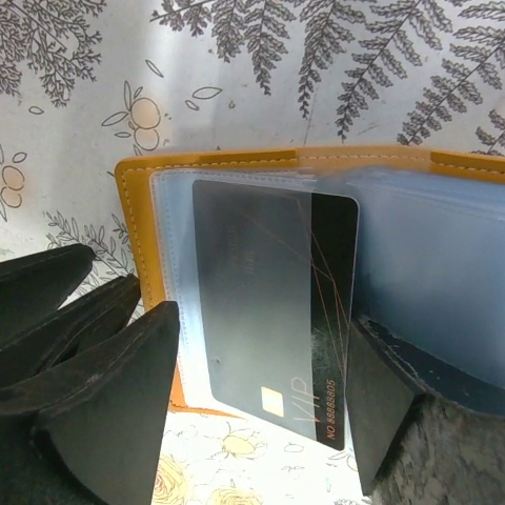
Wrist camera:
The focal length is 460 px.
Operator: How far ahead of the fingertips, in the direction they point, is the black credit card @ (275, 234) in cm?
Robot: To be level with the black credit card, the gripper must still advance 0.6 cm.
